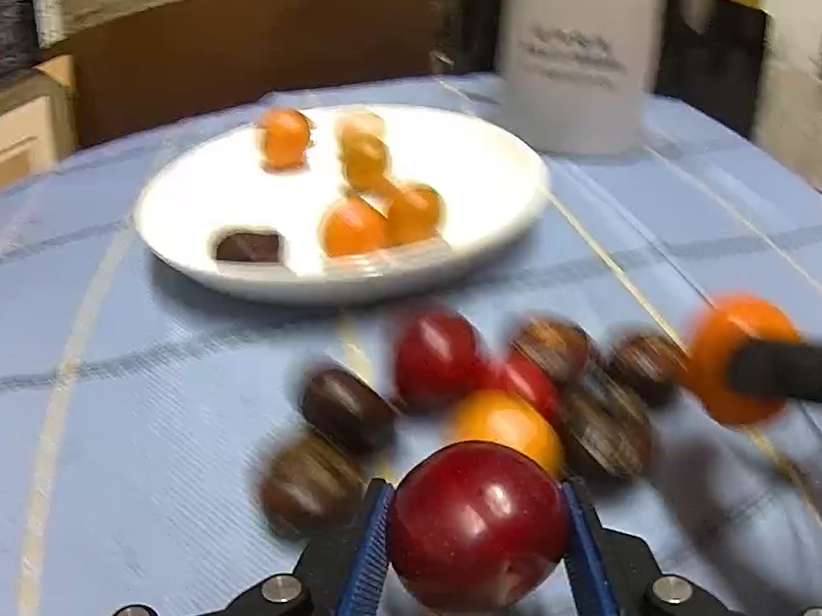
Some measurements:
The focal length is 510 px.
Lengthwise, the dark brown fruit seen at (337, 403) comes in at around 0.035 m.
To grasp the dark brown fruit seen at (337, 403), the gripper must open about 0.022 m.
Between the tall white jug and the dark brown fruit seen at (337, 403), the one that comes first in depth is the dark brown fruit.
